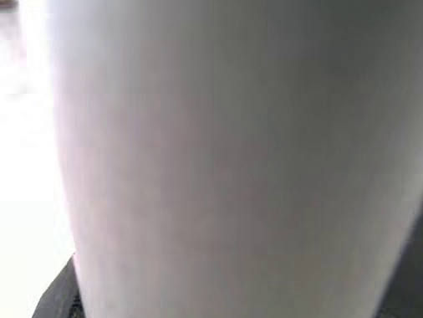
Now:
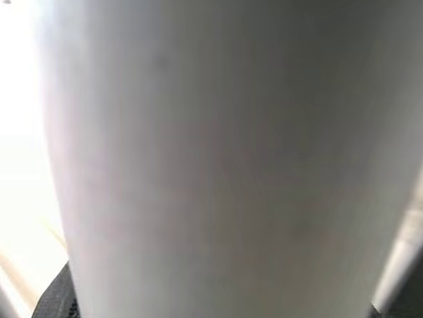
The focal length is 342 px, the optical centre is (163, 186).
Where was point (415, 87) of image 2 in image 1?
out of view
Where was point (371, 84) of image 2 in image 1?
out of view
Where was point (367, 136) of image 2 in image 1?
out of view
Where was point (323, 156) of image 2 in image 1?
out of view
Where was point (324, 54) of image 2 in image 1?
out of view
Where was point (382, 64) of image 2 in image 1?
out of view
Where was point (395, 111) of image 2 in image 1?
out of view
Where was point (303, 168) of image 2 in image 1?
out of view
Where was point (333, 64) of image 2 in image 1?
out of view
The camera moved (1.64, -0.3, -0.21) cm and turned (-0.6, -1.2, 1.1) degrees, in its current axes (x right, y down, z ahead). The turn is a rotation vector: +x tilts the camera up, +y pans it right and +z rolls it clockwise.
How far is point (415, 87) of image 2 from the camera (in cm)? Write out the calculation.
In image 1: out of view, so can't triangulate
Depth ~ 4.2 cm
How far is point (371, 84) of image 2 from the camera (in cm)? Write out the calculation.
In image 1: out of view, so can't triangulate
Depth ~ 4.0 cm
